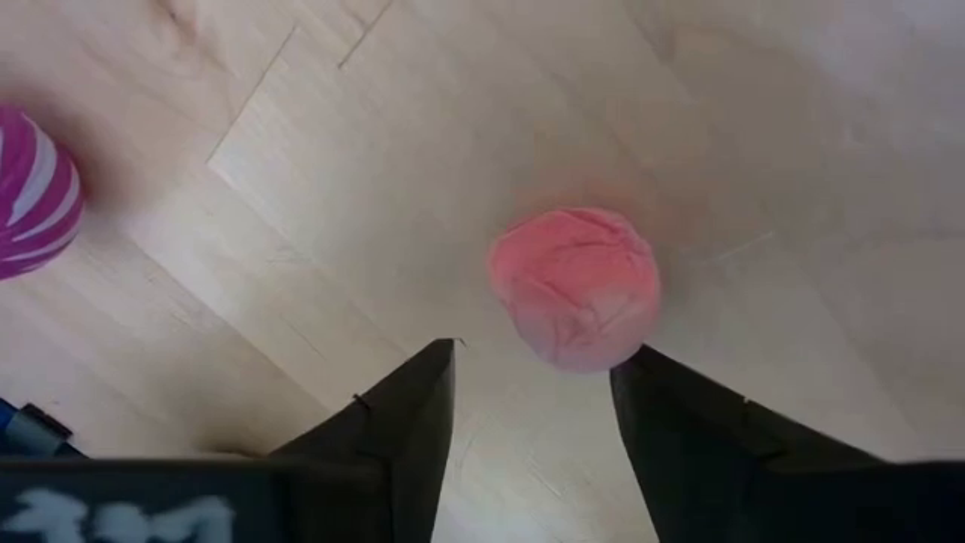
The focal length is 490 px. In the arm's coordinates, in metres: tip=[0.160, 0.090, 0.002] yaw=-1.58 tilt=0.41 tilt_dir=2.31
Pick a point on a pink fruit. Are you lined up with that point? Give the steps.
Pink fruit: pixel (573, 285)
Where the gripper would land: (542, 326)
Error right in the picture ≈ 0.008 m
Error up in the picture ≈ 0.028 m
Picture right, in the arm's axes = (cos(yaw), sin(yaw)) = (cos(-1.58), sin(-1.58)) = (-0.009, -1.000)
Picture up, in the arm's axes = (-sin(yaw), cos(yaw)) = (1.000, -0.009)
Move = error right × picture right + error up × picture up = 0.008 × (-0.009, -1.000) + 0.028 × (1.000, -0.009) = (0.028, -0.008) m
Target = tip + move = (0.160, 0.090) + (0.028, -0.008) = (0.188, 0.082) m
Length of the move = √(0.028² + (-0.008)²) = 0.029 m
Lined up (within 0.02 m)? 0.029 ≥ 0.02, so no
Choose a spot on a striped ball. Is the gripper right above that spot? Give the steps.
Striped ball: pixel (33, 189)
Where the gripper would land: (542, 326)
Error right in the picture ≈ -0.115 m
Error up in the picture ≈ 0.030 m
Picture right, in the arm's axes = (cos(yaw), sin(yaw)) = (cos(-1.58), sin(-1.58)) = (-0.009, -1.000)
Picture up, in the arm's axes = (-sin(yaw), cos(yaw)) = (1.000, -0.009)
Move = error right × picture right + error up × picture up = -0.115 × (-0.009, -1.000) + 0.030 × (1.000, -0.009) = (0.031, 0.115) m
Target = tip + move = (0.160, 0.090) + (0.031, 0.115) = (0.191, 0.205) m
Length of the move = √(0.031² + 0.115²) = 0.119 m
Lined up (within 0.02 m)? 0.119 ≥ 0.02, so no
